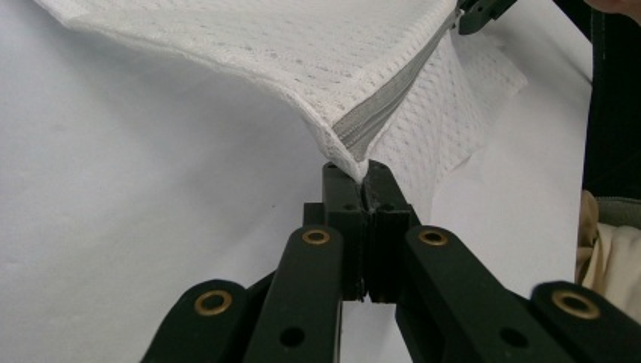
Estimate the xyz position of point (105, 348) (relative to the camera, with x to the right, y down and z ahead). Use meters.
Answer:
(-0.063, 0.049, 0.095)

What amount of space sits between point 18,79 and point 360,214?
0.416 ft

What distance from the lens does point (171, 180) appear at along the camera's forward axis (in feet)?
0.403

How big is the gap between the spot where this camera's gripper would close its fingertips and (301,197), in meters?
0.039

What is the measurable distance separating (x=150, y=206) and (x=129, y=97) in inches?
1.81

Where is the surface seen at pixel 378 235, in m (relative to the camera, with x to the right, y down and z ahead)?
(0.014, 0.013, 0.082)

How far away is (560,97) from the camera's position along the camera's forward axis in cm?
31.9

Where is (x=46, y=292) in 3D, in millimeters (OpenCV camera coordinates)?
(-80, 32, 94)

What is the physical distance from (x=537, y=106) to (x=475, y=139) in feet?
0.378

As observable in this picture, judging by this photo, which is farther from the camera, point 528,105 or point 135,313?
point 528,105

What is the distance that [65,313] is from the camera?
0.310 feet

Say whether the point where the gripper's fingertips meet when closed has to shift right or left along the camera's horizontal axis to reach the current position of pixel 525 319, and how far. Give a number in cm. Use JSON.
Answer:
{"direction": "right", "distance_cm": 2.2}

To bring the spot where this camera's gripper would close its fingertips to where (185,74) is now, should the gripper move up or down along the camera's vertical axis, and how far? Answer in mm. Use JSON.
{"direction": "up", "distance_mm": 49}

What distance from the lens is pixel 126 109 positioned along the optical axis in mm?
126

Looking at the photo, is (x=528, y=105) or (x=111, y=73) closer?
(x=111, y=73)

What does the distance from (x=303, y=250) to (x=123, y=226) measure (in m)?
0.074

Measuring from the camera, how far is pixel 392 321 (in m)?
0.142

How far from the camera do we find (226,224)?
12.6 centimetres

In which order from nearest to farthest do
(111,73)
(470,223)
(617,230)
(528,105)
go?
(111,73) < (470,223) < (528,105) < (617,230)

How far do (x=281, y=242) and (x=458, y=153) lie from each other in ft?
0.445

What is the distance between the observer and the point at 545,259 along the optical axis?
0.688 ft

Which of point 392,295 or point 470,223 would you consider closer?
point 392,295

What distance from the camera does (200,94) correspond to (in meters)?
0.142

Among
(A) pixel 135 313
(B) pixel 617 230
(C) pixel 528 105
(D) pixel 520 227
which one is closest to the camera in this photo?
(A) pixel 135 313

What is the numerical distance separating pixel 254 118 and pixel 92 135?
62 millimetres

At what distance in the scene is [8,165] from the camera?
102mm

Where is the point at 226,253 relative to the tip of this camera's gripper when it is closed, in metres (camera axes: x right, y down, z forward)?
(-0.045, 0.025, 0.010)
